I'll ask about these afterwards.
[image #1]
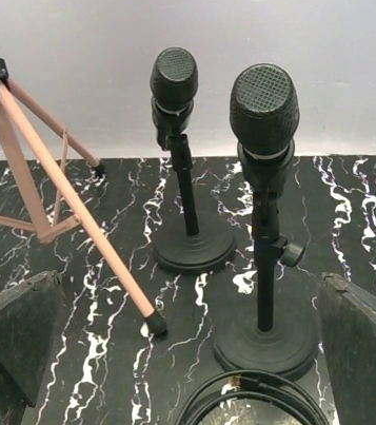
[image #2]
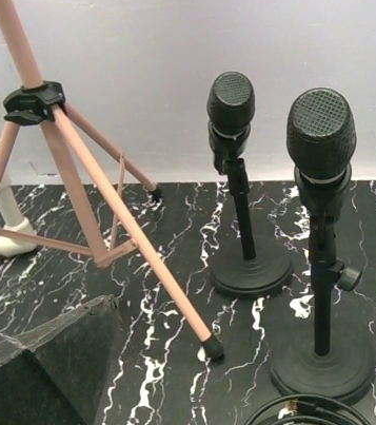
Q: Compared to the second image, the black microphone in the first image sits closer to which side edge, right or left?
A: left
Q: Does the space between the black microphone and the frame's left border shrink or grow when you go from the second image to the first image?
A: shrink
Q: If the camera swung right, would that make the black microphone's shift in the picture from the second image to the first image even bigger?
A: yes
